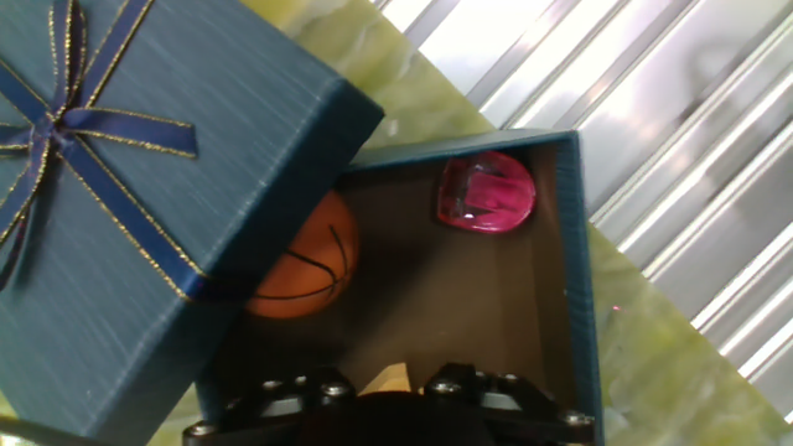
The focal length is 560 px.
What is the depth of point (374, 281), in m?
0.271
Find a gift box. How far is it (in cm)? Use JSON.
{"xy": [186, 130], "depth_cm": 16.7}
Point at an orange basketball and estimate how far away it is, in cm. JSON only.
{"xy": [306, 279], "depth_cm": 20.9}
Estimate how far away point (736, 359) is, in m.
0.292
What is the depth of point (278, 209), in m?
0.168
